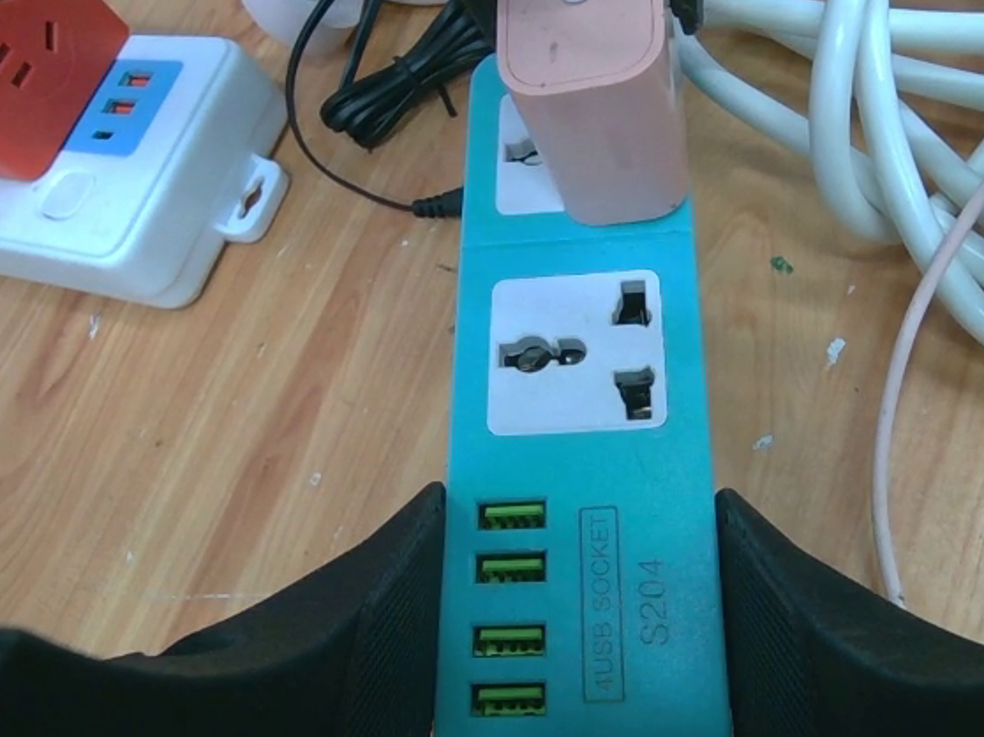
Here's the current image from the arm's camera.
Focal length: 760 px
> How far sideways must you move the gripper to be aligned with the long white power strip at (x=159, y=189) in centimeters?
12.0 cm to the left
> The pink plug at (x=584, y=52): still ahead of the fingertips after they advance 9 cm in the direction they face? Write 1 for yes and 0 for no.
0
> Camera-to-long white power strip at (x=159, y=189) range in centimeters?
approximately 20.5 cm
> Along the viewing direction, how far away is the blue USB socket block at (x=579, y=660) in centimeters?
approximately 12.5 cm
